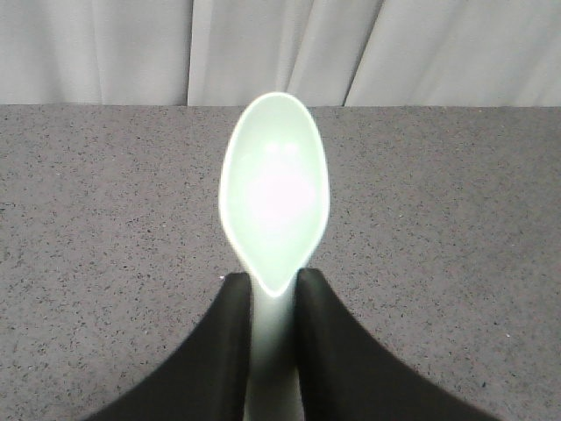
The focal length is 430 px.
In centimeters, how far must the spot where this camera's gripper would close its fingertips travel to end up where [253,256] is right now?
1.4

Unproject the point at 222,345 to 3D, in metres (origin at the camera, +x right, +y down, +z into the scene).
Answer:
(-0.009, 0.028, 0.080)

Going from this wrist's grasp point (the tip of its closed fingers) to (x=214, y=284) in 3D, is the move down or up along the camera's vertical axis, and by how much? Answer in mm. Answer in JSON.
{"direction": "down", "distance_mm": 60}

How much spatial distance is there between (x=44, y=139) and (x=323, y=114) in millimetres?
360

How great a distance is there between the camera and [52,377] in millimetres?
352

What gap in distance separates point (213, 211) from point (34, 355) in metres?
0.211

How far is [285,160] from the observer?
0.449 ft

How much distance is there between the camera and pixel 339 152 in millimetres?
578

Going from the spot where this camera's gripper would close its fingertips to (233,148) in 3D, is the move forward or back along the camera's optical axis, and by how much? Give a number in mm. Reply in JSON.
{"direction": "forward", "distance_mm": 18}

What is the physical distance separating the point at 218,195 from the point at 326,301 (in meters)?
0.408

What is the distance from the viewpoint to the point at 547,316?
1.524ft

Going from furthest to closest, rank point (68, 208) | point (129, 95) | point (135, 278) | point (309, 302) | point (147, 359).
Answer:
point (129, 95) > point (68, 208) > point (135, 278) > point (147, 359) > point (309, 302)

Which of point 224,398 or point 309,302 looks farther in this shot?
point 309,302

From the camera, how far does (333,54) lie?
57.0 cm

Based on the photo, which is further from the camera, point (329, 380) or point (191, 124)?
point (191, 124)

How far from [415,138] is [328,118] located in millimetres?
127

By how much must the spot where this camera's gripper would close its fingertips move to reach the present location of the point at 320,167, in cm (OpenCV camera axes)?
(1.6, -3.8, 1.3)

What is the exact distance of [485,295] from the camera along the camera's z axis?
1.540ft

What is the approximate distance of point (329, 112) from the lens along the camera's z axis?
0.626 m

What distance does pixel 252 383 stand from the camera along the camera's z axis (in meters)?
0.115

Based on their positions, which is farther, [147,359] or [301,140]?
[147,359]

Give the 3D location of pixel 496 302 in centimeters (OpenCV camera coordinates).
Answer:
(24.2, 11.6, 46.6)

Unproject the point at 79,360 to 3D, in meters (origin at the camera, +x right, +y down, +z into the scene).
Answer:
(-0.157, 0.139, 0.364)

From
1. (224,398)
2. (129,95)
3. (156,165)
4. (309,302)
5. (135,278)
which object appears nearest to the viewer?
(224,398)

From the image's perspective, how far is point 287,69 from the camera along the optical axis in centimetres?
58.3

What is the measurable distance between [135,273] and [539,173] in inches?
21.82
